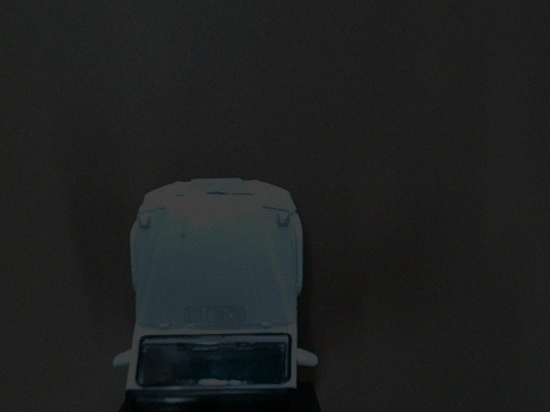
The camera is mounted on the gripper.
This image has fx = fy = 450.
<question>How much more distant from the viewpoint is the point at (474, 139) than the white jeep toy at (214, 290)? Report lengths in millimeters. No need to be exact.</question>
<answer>Around 33 mm.</answer>
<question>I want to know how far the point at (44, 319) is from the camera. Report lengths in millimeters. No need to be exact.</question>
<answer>Around 156 mm.</answer>
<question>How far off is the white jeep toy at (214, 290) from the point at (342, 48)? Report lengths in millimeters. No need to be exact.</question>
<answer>Around 89 mm.</answer>
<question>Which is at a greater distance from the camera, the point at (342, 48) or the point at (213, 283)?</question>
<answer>The point at (342, 48).</answer>
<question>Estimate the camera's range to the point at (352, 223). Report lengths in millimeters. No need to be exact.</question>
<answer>Around 157 mm.</answer>
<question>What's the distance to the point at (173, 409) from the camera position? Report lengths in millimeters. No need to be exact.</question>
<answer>Around 112 mm.</answer>
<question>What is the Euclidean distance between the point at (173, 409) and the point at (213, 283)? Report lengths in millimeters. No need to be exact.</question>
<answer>Around 34 mm.</answer>
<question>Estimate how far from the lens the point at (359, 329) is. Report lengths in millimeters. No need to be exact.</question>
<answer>Around 161 mm.</answer>
